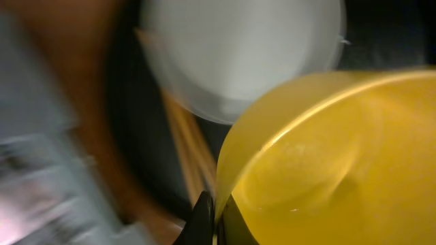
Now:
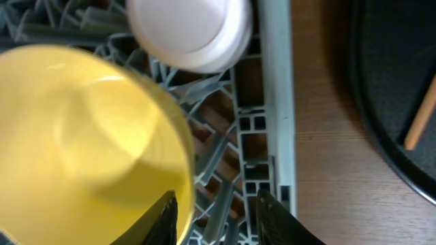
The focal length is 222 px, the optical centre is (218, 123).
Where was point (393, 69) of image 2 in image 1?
[169, 168]
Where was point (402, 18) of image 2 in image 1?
[156, 141]
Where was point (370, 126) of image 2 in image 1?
[171, 208]
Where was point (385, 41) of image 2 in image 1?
[156, 155]
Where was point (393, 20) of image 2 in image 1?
[153, 144]
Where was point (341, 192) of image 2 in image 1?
out of view
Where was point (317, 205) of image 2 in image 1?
out of view
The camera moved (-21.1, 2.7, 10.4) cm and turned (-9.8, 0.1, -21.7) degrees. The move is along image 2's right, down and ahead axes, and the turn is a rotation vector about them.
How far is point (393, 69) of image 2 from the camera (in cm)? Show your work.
Match in image 1: (169, 168)
Lens distortion: small
Without the rotation = (169, 168) rotated by (9.8, -0.1, 21.7) degrees = (163, 109)
Shift in x = 163 − 393 = -230 px
Pixels from centre = 163 − 218 = -55 px
Depth = (focal length × move right − pixels from centre × move ahead) ÷ shift = (222 × (-21.1) − (-55) × 10.4) ÷ (-230) = (-4684.2 − (-572)) ÷ (-230) = -4112.2 ÷ (-230) = 17.9 cm
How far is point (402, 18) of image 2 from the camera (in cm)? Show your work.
Match in image 1: (156, 141)
Lens distortion: small
Without the rotation = (156, 141) rotated by (9.8, -0.1, 21.7) degrees = (160, 79)
Shift in x = 160 − 402 = -242 px
Pixels from centre = 160 − 218 = -58 px
Depth = (focal length × move right − pixels from centre × move ahead) ÷ shift = (222 × (-21.1) − (-58) × 10.4) ÷ (-242) = (-4684.2 − (-603.2)) ÷ (-242) = -4081 ÷ (-242) = 16.9 cm
